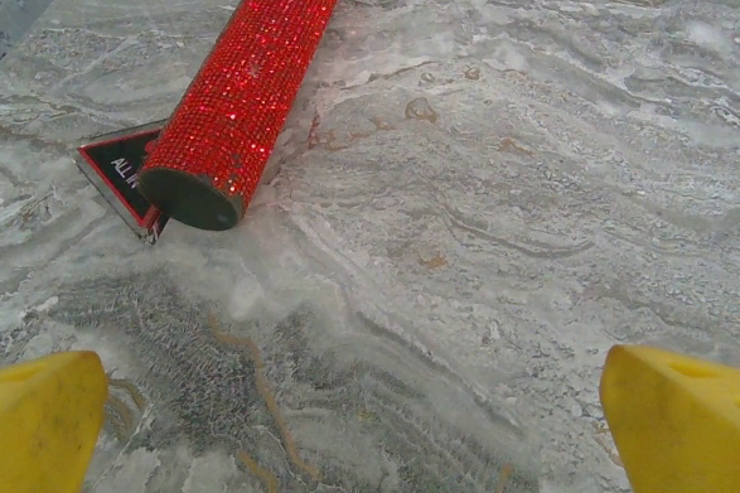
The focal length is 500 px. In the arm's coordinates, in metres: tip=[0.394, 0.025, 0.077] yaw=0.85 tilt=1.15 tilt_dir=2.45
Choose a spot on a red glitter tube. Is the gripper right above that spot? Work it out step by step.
Red glitter tube: pixel (201, 172)
Going straight down, the gripper lands at: (366, 452)
Error right in the picture ≈ -0.050 m
Error up in the picture ≈ 0.076 m
Picture right, in the arm's axes = (cos(yaw), sin(yaw)) = (cos(0.85), sin(0.85)) = (0.660, 0.751)
Picture up, in the arm's axes = (-sin(yaw), cos(yaw)) = (-0.751, 0.660)
Move = error right × picture right + error up × picture up = -0.050 × (0.660, 0.751) + 0.076 × (-0.751, 0.660) = (-0.090, 0.013) m
New position = tip + move = (0.394, 0.025) + (-0.090, 0.013) = (0.304, 0.038) m
Distance to move = √((-0.090)² + 0.013²) = 0.091 m
Lined up (within 0.02 m)? 0.091 ≥ 0.02, so no
